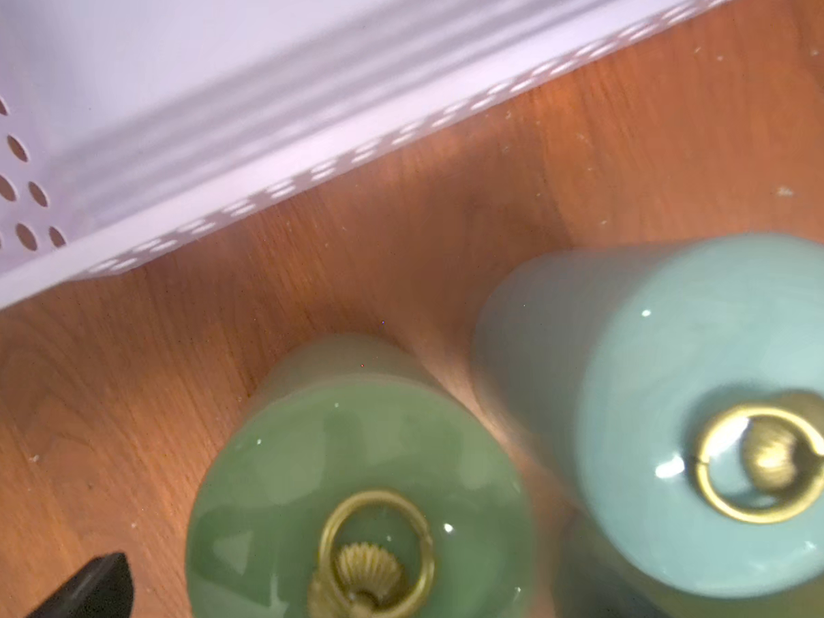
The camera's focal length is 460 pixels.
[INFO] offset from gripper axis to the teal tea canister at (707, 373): 0.07 metres to the right, 0.03 metres up
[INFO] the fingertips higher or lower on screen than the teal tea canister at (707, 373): lower
